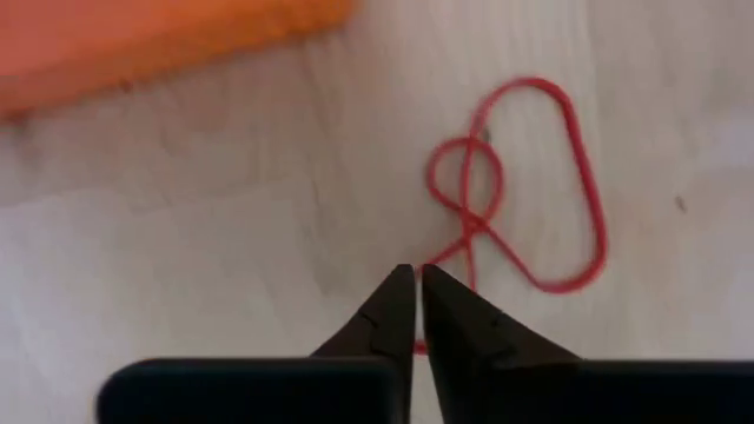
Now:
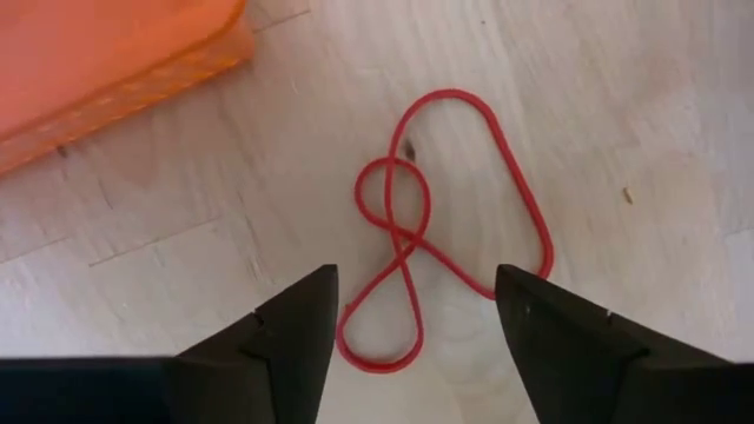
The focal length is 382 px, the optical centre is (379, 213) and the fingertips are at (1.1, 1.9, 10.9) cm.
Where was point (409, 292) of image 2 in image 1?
[470, 275]
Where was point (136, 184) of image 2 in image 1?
[200, 131]
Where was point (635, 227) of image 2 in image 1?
[683, 235]
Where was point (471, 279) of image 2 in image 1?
[528, 270]
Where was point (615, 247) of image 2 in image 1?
[662, 253]
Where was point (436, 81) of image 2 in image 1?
[522, 69]
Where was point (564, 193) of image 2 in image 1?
[624, 194]
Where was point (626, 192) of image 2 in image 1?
[680, 200]
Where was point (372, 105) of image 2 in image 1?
[457, 84]
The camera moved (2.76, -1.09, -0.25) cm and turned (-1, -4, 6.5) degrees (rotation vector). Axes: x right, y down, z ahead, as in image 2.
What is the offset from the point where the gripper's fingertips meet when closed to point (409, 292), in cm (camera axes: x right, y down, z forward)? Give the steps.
Match in image 1: (470, 275)
Lens distortion: small
Without the rotation = (470, 275) rotated by (1, 4, -6.5) degrees = (505, 257)
Shift in x = 505 - 409 = 96 px
Pixels from centre = 505 - 379 = 126 px
Depth = (focal length * move right - pixels from centre * move ahead) / shift = (382 * 2.76 - 126 * (-0.25)) / 96 = (1054.32 - (-31.5)) / 96 = 1085.82 / 96 = 11.3 cm
Right of the camera = (x - centre x) * depth / focal length = (409 - 379) * 11.3 / 382 = 0.9 cm
Down from the camera = (y - centre y) * depth / focal length = (292 - 213) * 11.3 / 382 = 2.3 cm
Offset = (right, down, depth) - fingertips = (0.9, 2.3, 11.3) - (1.1, 1.9, 10.9) = (-0.2, 0.4, 0.4) cm
Would the fingertips close on that exact spot? yes
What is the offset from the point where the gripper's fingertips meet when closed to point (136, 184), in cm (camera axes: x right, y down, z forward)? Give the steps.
Match in image 1: (200, 131)
Lens distortion: small
Without the rotation = (200, 131) rotated by (1, 4, -6.5) degrees = (223, 145)
Shift in x = 223 - 136 = 87 px
Pixels from centre = 223 - 379 = -156 px
Depth = (focal length * move right - pixels from centre * move ahead) / shift = (382 * 2.76 - (-156) * (-0.25)) / 87 = (1054.32 - 39) / 87 = 1015.32 / 87 = 11.7 cm
Right of the camera = (x - centre x) * depth / focal length = (136 - 379) * 11.7 / 382 = -7.4 cm
Down from the camera = (y - centre y) * depth / focal length = (184 - 213) * 11.7 / 382 = -0.9 cm
Offset = (right, down, depth) - fingertips = (-7.4, -0.9, 11.7) - (1.1, 1.9, 10.9) = (-8.5, -2.8, 0.8) cm
Would the fingertips close on that exact spot? no
